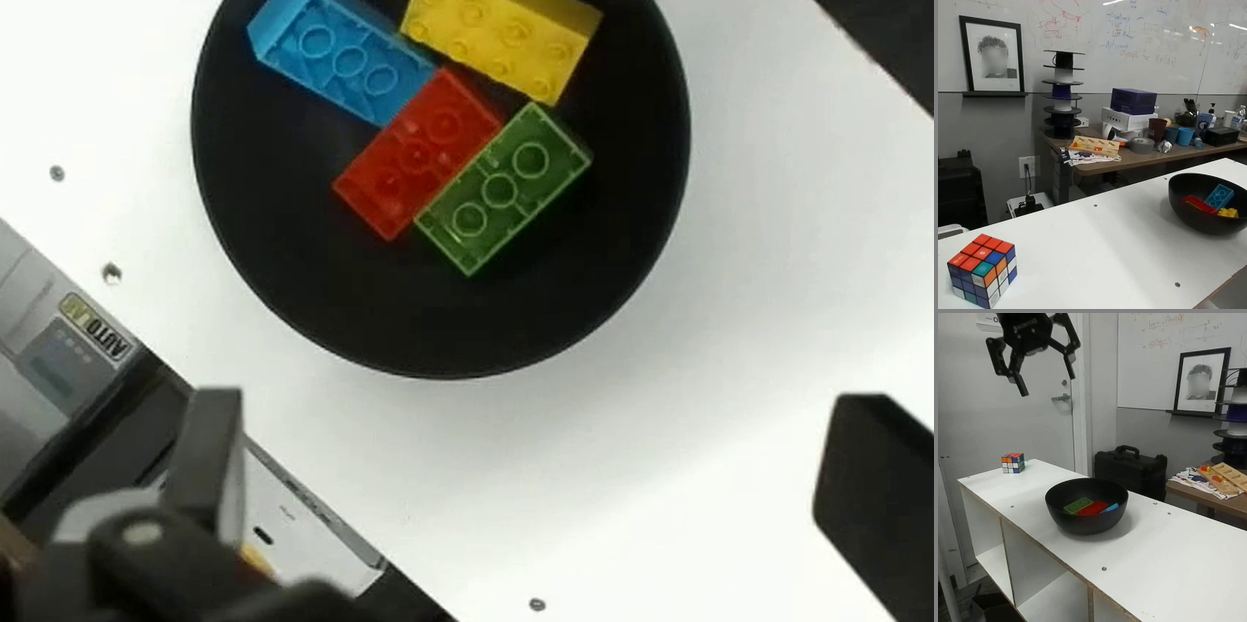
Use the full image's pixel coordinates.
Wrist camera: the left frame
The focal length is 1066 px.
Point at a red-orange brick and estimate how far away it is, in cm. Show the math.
Position in the image: (421, 148)
Edges: (358, 215), (476, 92)
Size in the image = √((476 − 358)² + (215 − 92)²) = 170 px
Real size ≈ 6.6 cm
Distance from the camera = focal length × real size / size in the image = 1066 × 6.6 / 170 = 41.4 cm
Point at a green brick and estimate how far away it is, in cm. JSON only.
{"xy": [505, 188], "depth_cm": 39.2}
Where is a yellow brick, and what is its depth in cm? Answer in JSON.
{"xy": [494, 24], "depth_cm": 35.9}
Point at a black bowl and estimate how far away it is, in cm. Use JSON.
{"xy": [298, 277], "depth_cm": 41.2}
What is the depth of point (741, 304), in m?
0.420
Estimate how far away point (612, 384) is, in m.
0.450
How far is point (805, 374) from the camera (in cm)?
42.4
